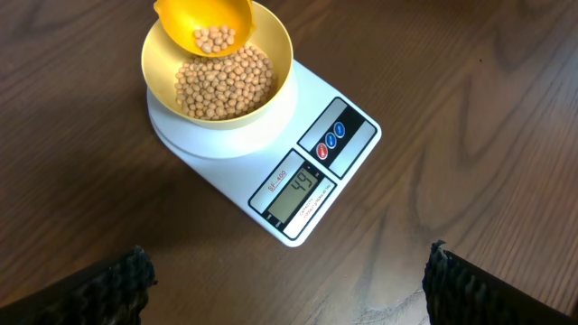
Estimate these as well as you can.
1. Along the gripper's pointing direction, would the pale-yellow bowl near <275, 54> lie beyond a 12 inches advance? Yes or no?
No
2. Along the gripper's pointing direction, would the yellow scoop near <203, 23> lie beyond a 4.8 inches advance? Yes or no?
Yes
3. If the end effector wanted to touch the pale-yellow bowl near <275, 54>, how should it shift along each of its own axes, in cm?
It's 1.3 centimeters to the left, 4.4 centimeters up and 20.9 centimeters forward in the gripper's frame.
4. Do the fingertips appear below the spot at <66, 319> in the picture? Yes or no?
No.
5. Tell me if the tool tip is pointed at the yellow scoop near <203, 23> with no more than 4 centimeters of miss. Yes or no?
No
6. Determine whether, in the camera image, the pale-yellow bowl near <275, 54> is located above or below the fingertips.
The pale-yellow bowl near <275, 54> appears above the fingertips in the camera image.
